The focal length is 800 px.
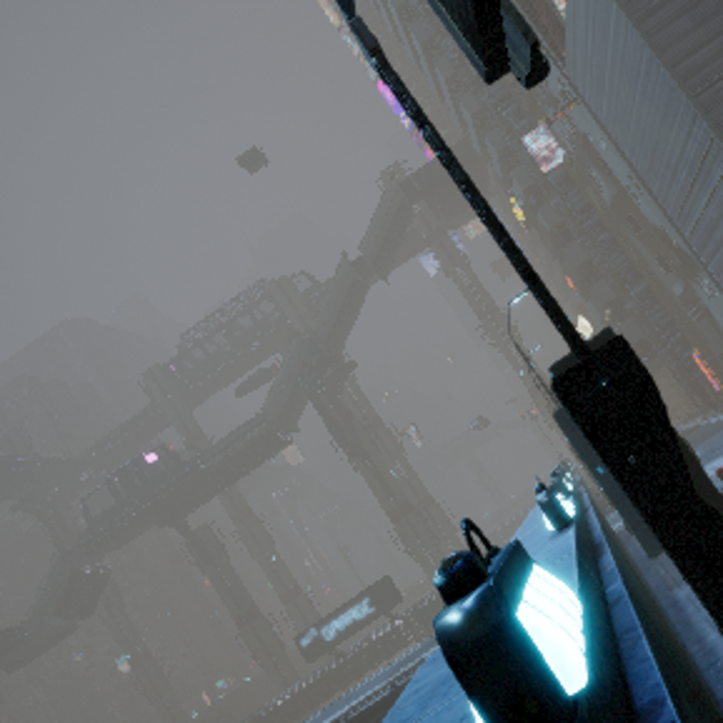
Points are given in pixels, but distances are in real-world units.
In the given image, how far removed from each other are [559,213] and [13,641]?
51324mm

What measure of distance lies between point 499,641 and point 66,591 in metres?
70.9

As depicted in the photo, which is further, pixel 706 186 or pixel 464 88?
pixel 464 88

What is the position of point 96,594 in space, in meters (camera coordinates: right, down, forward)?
(-20.44, 18.76, 68.17)

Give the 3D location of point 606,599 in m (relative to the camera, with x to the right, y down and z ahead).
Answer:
(1.67, 1.60, 5.11)

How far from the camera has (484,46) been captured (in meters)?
4.36

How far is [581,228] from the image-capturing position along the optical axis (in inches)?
1883

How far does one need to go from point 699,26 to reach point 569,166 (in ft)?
90.2

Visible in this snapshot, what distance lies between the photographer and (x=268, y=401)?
210 ft

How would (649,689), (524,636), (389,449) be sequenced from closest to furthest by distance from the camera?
(524,636)
(649,689)
(389,449)

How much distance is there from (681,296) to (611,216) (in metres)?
6.50

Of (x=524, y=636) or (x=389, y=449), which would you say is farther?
(x=389, y=449)

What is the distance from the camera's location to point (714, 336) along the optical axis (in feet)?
133

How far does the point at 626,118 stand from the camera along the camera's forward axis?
28.0 m

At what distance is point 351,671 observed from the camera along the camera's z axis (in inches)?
2179

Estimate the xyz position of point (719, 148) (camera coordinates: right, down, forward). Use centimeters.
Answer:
(1037, -615, 2185)

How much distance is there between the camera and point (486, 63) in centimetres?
454

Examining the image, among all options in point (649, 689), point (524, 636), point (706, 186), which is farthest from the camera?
point (706, 186)

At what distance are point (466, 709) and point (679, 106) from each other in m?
23.6

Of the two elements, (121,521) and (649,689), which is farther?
(121,521)

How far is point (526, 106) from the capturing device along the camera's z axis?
49.5 m

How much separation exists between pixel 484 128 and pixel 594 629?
51493mm

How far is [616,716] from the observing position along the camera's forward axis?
2415mm
